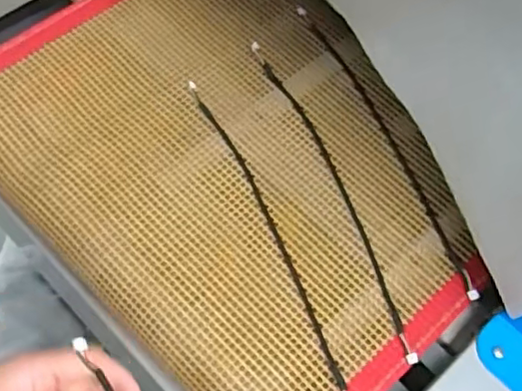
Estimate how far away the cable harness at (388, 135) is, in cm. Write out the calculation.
Opposite edges: (306, 11), (479, 298)
Real size ≈ 26.1 cm
Size in pixels = √((479 − 306)² + (298 − 11)²) = 335 px
Focal length ≈ 630 px
Depth = focal length × real size / size in pixels = 630 × 26.1 / 335 = 49.1 cm
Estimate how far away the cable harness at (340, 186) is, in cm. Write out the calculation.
Opposite edges: (256, 42), (416, 364)
Real size ≈ 26.7 cm
Size in pixels = √((416 − 256)² + (364 − 42)²) = 360 px
Depth = focal length × real size / size in pixels = 630 × 26.7 / 360 = 46.7 cm
